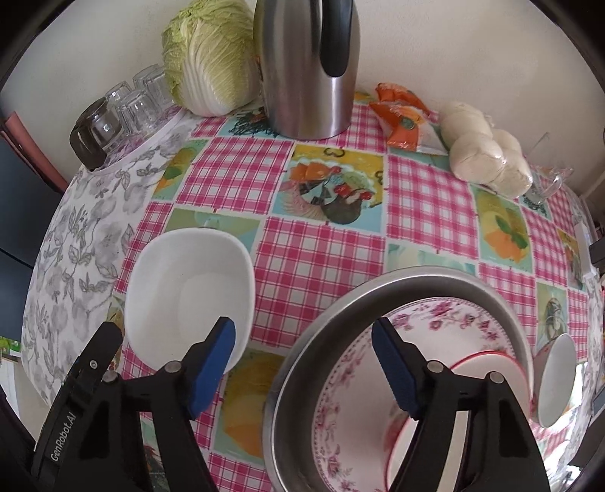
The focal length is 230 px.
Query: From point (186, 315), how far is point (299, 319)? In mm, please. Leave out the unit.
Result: 109
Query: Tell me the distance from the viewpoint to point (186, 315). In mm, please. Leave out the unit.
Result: 201
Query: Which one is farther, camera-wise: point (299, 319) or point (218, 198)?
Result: point (218, 198)
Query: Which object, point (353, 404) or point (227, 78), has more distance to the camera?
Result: point (227, 78)
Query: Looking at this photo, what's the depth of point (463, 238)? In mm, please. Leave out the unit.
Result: 222
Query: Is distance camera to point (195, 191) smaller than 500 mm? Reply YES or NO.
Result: YES
